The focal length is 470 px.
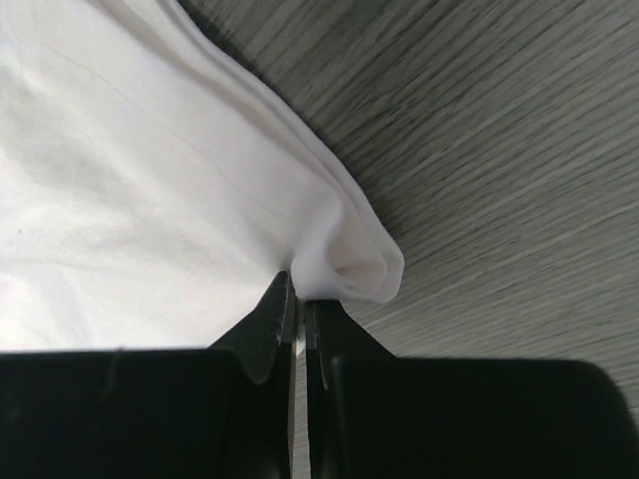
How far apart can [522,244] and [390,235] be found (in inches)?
1.34

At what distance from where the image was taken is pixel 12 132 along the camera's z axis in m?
0.141

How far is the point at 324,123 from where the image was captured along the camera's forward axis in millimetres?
115

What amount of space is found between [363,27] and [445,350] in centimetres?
10.3

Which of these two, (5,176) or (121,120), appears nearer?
(121,120)

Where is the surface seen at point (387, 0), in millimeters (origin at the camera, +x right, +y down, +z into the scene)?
(14, -49, 94)

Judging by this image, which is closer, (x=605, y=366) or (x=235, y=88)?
(x=235, y=88)

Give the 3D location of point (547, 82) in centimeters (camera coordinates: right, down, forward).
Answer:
(4.7, -3.2, 9.4)

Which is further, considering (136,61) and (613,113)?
(136,61)

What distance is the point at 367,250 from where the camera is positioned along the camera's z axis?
13.0 cm

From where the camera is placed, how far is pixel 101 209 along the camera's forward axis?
15.3cm

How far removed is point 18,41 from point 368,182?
0.101 meters

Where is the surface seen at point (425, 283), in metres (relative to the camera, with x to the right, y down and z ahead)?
(0.031, 0.013, 0.138)

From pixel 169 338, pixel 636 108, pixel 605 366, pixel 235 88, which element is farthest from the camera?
pixel 169 338

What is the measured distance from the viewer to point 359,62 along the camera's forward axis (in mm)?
103

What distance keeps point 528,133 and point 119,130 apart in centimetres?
10.7

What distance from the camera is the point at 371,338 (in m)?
0.093

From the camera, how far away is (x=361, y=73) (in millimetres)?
104

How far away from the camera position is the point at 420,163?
4.50 inches

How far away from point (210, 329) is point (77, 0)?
121mm

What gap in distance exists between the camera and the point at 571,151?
102 mm

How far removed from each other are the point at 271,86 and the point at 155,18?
0.032m

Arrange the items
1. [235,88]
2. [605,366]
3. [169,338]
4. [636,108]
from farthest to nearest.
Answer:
[169,338] > [605,366] > [235,88] > [636,108]
